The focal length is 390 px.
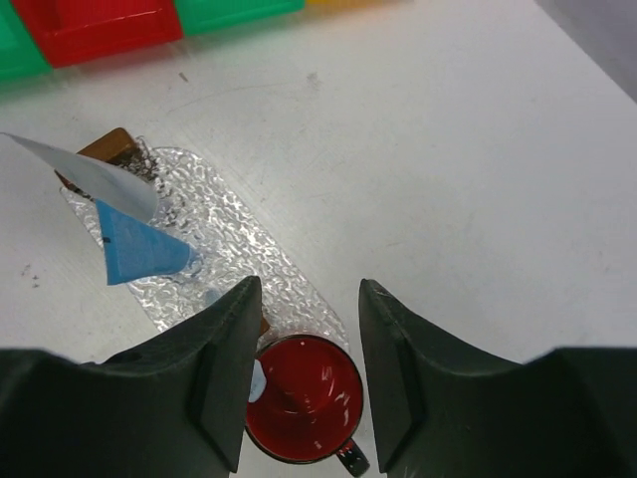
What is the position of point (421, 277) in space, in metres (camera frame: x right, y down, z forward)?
(0.104, 0.039, 0.388)

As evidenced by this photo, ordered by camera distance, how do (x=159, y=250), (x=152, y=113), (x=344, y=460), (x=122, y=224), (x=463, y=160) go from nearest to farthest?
(x=122, y=224)
(x=159, y=250)
(x=344, y=460)
(x=152, y=113)
(x=463, y=160)

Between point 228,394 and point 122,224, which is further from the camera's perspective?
point 122,224

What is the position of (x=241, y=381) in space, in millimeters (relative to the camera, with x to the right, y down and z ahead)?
(-21, 41, 111)

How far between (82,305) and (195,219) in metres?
0.126

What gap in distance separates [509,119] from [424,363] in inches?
16.84

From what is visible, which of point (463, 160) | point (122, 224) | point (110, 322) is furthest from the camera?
point (463, 160)

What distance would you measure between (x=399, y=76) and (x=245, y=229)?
22.9 cm

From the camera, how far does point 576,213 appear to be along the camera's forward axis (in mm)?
416

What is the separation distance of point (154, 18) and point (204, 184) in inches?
6.01

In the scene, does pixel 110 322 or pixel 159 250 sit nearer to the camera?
pixel 159 250

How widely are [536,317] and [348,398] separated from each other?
0.757ft

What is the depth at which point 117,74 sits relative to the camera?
0.380 m

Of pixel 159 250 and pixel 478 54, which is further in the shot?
pixel 478 54

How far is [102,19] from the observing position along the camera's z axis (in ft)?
1.230

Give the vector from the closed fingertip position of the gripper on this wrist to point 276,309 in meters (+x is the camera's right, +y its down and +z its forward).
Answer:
(-0.035, 0.048, 0.218)

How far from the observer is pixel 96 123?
0.372 metres

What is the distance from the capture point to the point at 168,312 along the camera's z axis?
1.123ft

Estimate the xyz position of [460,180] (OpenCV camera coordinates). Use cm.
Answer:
(14.9, -5.9, 40.6)

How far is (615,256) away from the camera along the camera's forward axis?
0.414 m

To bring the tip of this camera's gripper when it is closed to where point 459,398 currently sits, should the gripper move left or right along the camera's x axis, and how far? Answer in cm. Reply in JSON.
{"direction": "right", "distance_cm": 2.1}

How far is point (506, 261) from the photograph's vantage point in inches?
15.74

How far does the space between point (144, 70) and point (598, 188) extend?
0.492 metres

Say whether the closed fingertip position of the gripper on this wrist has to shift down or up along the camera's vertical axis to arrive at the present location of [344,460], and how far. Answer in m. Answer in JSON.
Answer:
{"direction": "down", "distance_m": 0.143}

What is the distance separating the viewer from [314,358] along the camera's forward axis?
301 millimetres

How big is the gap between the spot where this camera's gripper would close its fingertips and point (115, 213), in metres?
0.131

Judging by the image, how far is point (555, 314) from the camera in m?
0.398
